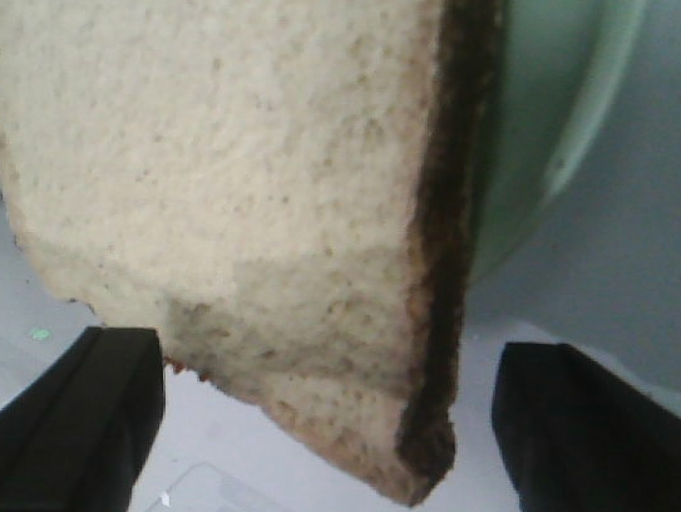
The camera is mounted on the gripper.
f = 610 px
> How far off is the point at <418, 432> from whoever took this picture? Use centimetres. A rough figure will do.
About 11 cm
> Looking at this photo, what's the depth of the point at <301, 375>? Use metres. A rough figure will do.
About 0.12 m
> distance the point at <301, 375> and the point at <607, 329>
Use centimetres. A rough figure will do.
About 6 cm
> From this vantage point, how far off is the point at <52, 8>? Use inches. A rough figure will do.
About 5 in
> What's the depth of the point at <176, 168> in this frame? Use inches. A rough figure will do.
About 5 in
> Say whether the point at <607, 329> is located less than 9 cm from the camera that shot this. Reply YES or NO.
NO
